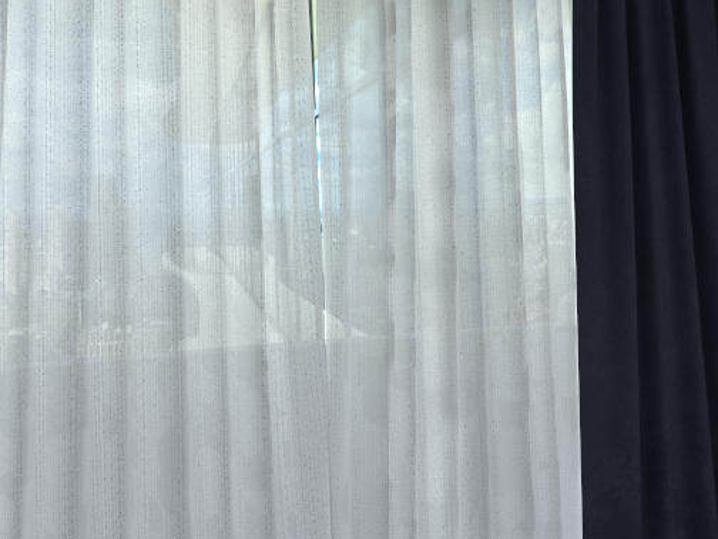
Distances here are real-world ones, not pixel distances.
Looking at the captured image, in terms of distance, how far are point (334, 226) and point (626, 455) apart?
4.19ft

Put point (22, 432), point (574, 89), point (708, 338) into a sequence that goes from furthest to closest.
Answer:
point (708, 338), point (574, 89), point (22, 432)

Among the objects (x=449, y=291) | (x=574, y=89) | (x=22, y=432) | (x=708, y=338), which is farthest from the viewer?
(x=708, y=338)

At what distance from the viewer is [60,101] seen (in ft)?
10.6

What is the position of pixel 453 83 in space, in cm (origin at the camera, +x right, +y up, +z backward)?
(29, 56, -377)

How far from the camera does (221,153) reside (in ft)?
11.2

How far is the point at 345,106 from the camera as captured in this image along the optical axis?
3615 millimetres

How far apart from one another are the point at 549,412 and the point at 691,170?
104 centimetres

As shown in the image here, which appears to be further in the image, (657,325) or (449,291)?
(657,325)

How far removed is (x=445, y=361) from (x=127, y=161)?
111 centimetres

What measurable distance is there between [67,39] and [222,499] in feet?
4.11

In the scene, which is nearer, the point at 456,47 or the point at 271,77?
the point at 271,77

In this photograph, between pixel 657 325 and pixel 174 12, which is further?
pixel 657 325

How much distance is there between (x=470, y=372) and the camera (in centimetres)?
384

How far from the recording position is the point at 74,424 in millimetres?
3185

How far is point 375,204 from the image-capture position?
3647 mm

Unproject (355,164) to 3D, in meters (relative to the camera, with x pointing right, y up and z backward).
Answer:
(-0.01, 0.31, -3.69)

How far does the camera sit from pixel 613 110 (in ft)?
13.5

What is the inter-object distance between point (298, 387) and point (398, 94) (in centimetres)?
91

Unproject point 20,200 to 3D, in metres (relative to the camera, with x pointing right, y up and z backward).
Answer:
(-0.82, 0.17, -3.16)

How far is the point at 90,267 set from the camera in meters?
3.23

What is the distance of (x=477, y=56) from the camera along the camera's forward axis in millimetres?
3919

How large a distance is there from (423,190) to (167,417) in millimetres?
1028
